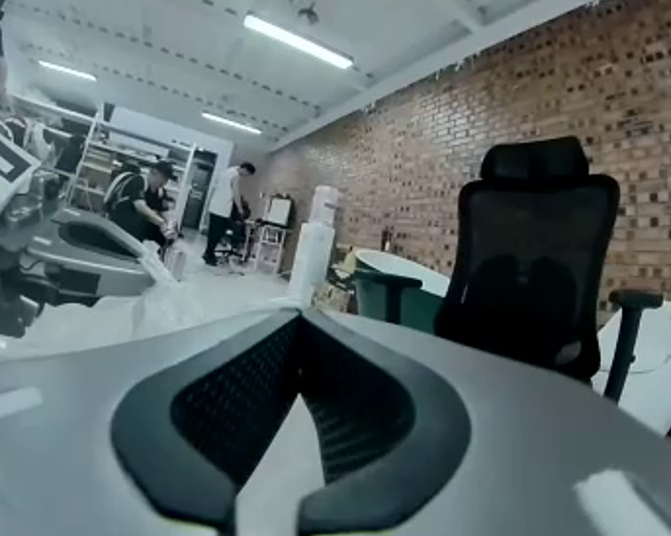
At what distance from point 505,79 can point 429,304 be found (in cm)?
175.3

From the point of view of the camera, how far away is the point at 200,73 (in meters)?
3.608

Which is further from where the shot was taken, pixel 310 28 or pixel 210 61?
pixel 210 61

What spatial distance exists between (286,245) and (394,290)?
12.781 ft

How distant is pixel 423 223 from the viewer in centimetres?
243.6

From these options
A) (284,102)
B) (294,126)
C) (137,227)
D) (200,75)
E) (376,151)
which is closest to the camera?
(137,227)

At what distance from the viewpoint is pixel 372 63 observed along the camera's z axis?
2972 mm

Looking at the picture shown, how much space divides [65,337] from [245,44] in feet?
11.950

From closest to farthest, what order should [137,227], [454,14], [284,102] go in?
[454,14] < [137,227] < [284,102]

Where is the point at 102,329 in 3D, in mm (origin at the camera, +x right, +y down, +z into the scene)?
(-1139, 384, 1281)

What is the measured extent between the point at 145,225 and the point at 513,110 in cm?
328.0

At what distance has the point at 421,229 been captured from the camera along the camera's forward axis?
8.053 feet

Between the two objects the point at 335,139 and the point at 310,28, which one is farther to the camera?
the point at 335,139

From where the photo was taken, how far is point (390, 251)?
2.720m

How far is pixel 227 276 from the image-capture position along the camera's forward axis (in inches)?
138.85

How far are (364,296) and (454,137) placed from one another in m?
1.464

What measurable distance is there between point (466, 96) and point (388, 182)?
1.099 meters

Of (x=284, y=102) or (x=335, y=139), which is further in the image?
(x=284, y=102)

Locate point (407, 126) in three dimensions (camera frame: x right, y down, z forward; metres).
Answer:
(0.749, -1.357, 2.652)

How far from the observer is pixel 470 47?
1.994 metres

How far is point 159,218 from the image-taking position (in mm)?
2436

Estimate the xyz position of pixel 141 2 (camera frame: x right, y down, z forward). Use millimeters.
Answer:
(-2295, -2950, 2063)

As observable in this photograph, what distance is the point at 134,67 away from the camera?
3.599m
